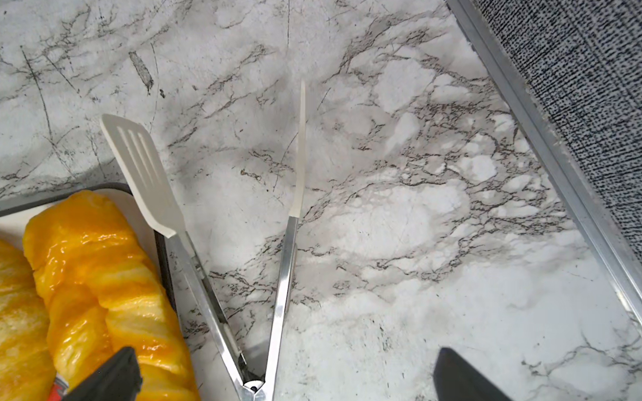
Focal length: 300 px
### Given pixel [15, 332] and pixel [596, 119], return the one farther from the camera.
pixel [596, 119]

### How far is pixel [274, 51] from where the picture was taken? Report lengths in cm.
27.7 centimetres

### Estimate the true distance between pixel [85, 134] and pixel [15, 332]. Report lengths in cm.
15.6 centimetres

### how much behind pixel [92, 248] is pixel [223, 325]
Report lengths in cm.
3.2 centimetres

